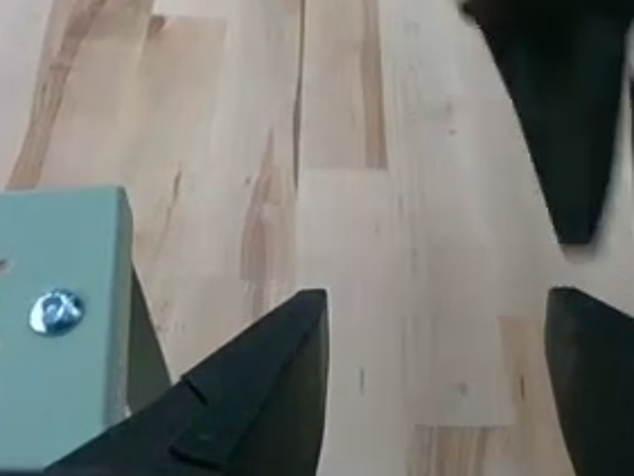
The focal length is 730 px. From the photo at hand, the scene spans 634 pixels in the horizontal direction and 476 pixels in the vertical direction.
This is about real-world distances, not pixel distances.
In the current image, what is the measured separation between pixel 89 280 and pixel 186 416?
7.6 centimetres

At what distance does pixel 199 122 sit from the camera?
37.0 centimetres

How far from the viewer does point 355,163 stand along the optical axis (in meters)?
0.358

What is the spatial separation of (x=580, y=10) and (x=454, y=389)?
16.4 cm

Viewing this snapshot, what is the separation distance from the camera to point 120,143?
1.183 ft

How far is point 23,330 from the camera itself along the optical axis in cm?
13.1

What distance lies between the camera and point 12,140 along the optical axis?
0.358 meters

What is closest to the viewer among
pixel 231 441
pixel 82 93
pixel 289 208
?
pixel 231 441

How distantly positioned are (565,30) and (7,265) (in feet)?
0.459

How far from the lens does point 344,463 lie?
273 mm

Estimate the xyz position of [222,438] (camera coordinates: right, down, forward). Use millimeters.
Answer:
(-8, 17, 64)

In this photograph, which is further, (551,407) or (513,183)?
(513,183)

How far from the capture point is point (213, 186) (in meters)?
0.346

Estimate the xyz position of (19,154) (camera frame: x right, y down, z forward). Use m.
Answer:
(-0.140, -0.040, 0.353)

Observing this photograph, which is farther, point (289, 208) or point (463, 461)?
point (289, 208)

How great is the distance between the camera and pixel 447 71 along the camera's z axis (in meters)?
0.401

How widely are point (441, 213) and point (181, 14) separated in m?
0.197

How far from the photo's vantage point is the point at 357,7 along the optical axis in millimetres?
431

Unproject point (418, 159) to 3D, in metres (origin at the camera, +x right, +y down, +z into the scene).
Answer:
(0.051, -0.040, 0.360)

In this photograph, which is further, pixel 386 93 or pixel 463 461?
pixel 386 93

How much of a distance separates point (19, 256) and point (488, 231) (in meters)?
0.237

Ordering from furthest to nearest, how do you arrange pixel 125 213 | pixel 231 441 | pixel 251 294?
pixel 251 294 → pixel 125 213 → pixel 231 441

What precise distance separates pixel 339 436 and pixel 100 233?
16.3 centimetres
